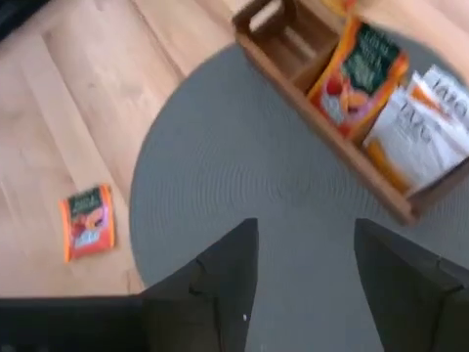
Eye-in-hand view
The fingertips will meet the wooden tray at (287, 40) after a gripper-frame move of 0.1 inches to the left, 2.9 inches up and 10.9 inches forward.
